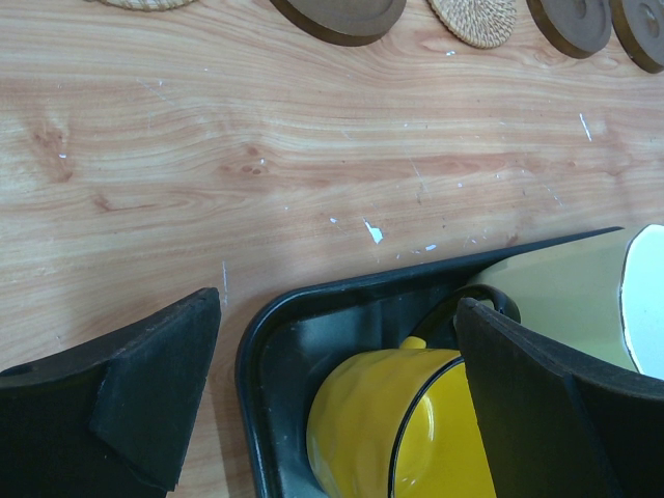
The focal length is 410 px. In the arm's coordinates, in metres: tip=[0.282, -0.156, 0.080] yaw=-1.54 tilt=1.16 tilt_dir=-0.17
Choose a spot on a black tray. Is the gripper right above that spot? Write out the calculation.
Black tray: pixel (312, 327)
Spot straight below the gripper: (289, 314)
Gap right in the picture ≈ 0.019 m
Gap up in the picture ≈ -0.005 m
Picture right, in the arm's axes = (cos(yaw), sin(yaw)) = (cos(-1.54), sin(-1.54)) = (0.031, -1.000)
Picture up, in the arm's axes = (-sin(yaw), cos(yaw)) = (1.000, 0.031)
Move = gap right · picture right + gap up · picture up = 0.019 · (0.031, -1.000) + (-0.005) · (1.000, 0.031) = (-0.004, -0.019) m
Goal = tip + move = (0.282, -0.156) + (-0.004, -0.019) = (0.278, -0.175) m
Distance to move = √((-0.004)² + (-0.019)²) = 0.019 m
Lined up (within 0.02 m)? 0.019 < 0.02, so yes
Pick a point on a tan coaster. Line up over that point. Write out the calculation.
Tan coaster: pixel (482, 23)
Spot straight below the gripper: (289, 314)
Gap right in the picture ≈ 0.142 m
Gap up in the picture ≈ 0.233 m
Picture right, in the arm's axes = (cos(yaw), sin(yaw)) = (cos(-1.54), sin(-1.54)) = (0.031, -1.000)
Picture up, in the arm's axes = (-sin(yaw), cos(yaw)) = (1.000, 0.031)
Move = gap right · picture right + gap up · picture up = 0.142 · (0.031, -1.000) + 0.233 · (1.000, 0.031) = (0.237, -0.135) m
Goal = tip + move = (0.282, -0.156) + (0.237, -0.135) = (0.519, -0.291) m
Distance to move = √(0.237² + (-0.135)²) = 0.273 m
Lined up before moving (within 0.02 m)? 0.273 ≥ 0.02, so no
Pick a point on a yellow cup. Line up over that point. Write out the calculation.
Yellow cup: pixel (392, 431)
Spot straight below the gripper: (289, 314)
Gap right in the picture ≈ 0.020 m
Gap up in the picture ≈ -0.044 m
Picture right, in the arm's axes = (cos(yaw), sin(yaw)) = (cos(-1.54), sin(-1.54)) = (0.031, -1.000)
Picture up, in the arm's axes = (-sin(yaw), cos(yaw)) = (1.000, 0.031)
Move = gap right · picture right + gap up · picture up = 0.020 · (0.031, -1.000) + (-0.044) · (1.000, 0.031) = (-0.043, -0.021) m
Goal = tip + move = (0.282, -0.156) + (-0.043, -0.021) = (0.239, -0.177) m
Distance to move = √((-0.043)² + (-0.021)²) = 0.048 m
Lined up before moving (within 0.02 m)? 0.048 ≥ 0.02, so no
